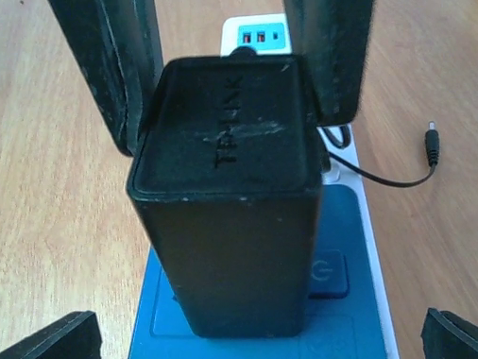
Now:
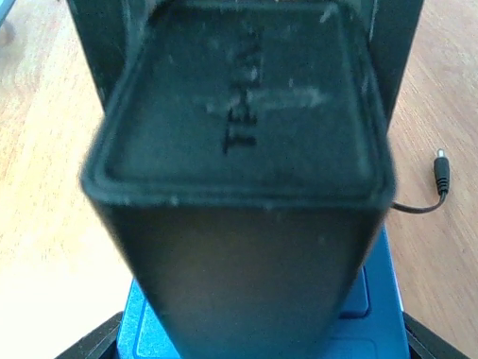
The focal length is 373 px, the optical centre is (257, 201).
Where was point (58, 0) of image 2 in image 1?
[21, 3]
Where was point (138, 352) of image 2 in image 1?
moved
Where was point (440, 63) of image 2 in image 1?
[394, 40]
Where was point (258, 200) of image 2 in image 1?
moved
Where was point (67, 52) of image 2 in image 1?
[35, 55]
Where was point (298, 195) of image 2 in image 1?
moved
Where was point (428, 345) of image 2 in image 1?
on the gripper
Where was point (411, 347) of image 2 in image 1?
on the gripper
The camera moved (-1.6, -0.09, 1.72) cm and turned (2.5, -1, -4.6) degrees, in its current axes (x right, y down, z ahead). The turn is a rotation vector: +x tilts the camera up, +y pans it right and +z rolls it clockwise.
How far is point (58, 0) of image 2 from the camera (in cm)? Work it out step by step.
In image 1: (21, 3)
Lens distortion: small
Corrected for the turn = (21, 3) rotated by (-2.5, 1, 4.6) degrees = (51, 8)
Parallax in y = 8 - 0 = 8 px, too small to triangulate
Estimated depth ≈ 38.4 cm
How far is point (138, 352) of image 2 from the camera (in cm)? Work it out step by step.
In image 1: it moved, so can't triangulate
Estimated depth ≈ 7.3 cm
